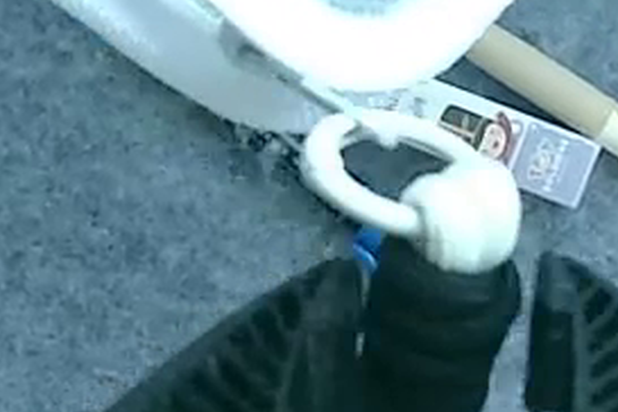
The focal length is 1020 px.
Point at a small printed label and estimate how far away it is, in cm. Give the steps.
Pixel: (548, 159)
Endpoints: (394, 99), (589, 177)
Apparent size = sqrt((589 - 394)^2 + (177 - 99)^2) = 210 px
Actual size: about 4.8 cm
Distance = focal length * actual size / apparent size = 1020 * 4.8 / 210 = 23.3 cm
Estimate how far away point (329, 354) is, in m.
0.114
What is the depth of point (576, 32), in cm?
24.4
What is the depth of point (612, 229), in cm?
24.4
